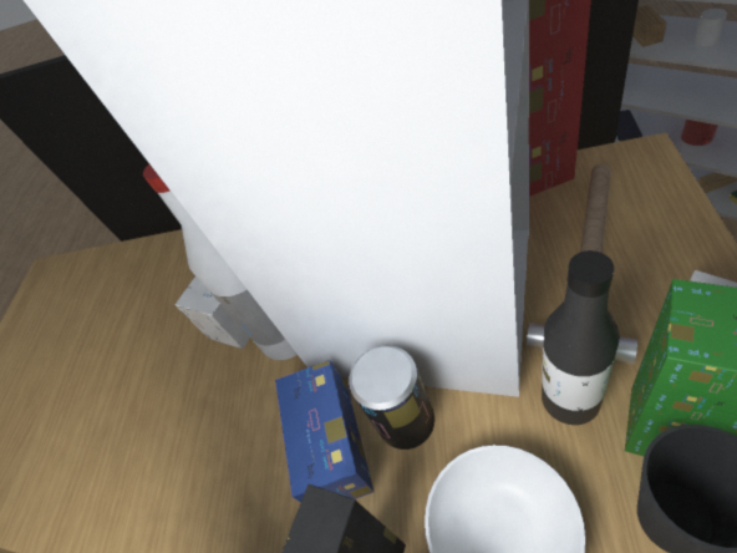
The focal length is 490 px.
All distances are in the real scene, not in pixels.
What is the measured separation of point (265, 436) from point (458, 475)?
0.780 ft

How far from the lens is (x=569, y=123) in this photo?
62.7cm

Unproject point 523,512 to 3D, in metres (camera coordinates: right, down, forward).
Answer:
(0.148, 0.226, 0.466)

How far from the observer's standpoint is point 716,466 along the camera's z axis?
39.4 centimetres

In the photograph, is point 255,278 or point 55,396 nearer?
point 255,278

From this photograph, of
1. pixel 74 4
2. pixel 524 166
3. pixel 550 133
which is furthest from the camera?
pixel 550 133

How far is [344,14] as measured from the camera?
233mm

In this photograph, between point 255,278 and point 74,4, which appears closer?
point 74,4

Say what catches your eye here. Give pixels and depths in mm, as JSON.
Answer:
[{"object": "can", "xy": [392, 396], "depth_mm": 443}, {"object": "box", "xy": [321, 434], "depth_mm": 494}, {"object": "bowl", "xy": [503, 516], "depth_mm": 468}]

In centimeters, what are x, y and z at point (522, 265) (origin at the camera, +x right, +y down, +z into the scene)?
(19.8, -1.4, 62.5)

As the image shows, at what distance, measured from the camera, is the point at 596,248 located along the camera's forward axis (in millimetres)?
597

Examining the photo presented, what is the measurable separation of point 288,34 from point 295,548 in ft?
1.04

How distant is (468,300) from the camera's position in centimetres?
40.7

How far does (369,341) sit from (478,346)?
0.375 feet

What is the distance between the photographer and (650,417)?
0.40m

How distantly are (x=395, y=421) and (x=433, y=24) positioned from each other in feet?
1.15

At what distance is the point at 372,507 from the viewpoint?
0.51 meters

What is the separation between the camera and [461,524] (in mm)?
471
